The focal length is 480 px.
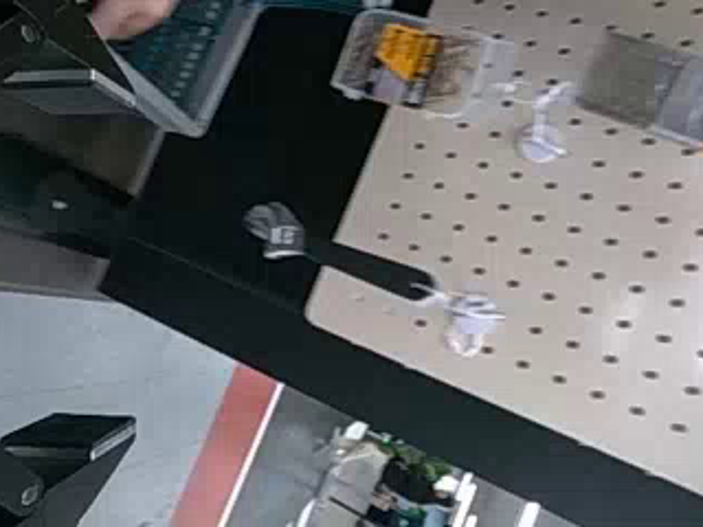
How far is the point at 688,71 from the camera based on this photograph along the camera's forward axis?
0.28 meters

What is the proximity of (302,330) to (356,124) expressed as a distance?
209 millimetres

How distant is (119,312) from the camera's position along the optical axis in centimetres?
168.3

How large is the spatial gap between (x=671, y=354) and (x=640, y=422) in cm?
5.6

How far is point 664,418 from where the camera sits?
349 mm

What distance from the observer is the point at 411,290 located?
1.056 feet

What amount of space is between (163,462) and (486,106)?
2476mm

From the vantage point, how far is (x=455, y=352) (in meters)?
0.39

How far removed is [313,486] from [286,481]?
113.3cm

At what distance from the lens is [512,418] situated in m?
0.41

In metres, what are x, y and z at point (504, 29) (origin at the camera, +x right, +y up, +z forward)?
(0.136, 0.209, 0.421)

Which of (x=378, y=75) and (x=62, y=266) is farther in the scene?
(x=62, y=266)

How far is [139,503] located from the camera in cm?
229.6

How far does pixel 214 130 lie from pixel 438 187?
25.6cm

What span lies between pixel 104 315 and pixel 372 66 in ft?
5.14

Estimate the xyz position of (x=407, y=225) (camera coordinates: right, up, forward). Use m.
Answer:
(0.049, 0.034, 0.417)

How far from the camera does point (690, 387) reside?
0.35 meters

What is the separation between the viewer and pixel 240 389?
9.551 feet

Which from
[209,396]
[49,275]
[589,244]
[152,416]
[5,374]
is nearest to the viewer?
[589,244]

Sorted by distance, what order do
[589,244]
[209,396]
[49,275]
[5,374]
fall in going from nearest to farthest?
1. [589,244]
2. [49,275]
3. [5,374]
4. [209,396]

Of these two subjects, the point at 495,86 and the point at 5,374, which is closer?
the point at 495,86

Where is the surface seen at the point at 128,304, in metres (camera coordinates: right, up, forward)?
(-0.248, -0.045, 0.530)

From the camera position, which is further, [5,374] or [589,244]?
[5,374]
